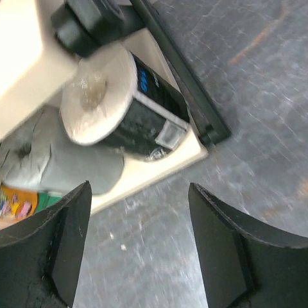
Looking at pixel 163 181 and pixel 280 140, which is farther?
pixel 163 181

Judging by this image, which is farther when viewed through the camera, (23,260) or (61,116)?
(61,116)

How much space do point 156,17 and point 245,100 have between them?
136mm

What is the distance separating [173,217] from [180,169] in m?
0.060

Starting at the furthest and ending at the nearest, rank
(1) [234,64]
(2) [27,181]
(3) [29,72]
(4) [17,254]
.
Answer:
(1) [234,64]
(2) [27,181]
(3) [29,72]
(4) [17,254]

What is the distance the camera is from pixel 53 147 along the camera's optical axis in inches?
9.46

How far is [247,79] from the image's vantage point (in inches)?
11.72

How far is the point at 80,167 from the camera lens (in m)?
0.267

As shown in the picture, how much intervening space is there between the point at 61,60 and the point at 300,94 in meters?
0.249

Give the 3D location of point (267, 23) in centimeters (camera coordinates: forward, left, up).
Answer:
(29.9, -13.4, 15.4)

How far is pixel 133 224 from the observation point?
33.6 centimetres

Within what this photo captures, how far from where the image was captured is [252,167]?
27.6cm

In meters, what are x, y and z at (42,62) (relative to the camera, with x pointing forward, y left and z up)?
(0.109, 0.050, 0.041)

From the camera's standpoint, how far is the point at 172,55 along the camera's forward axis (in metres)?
0.243

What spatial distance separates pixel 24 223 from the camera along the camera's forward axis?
0.282 ft

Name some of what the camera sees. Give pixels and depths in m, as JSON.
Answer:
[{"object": "grey roll", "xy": [61, 167], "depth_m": 0.247}, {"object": "black-wrapped roll", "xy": [132, 106], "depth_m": 0.212}]

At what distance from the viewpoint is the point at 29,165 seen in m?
0.251

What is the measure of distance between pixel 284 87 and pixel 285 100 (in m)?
0.014
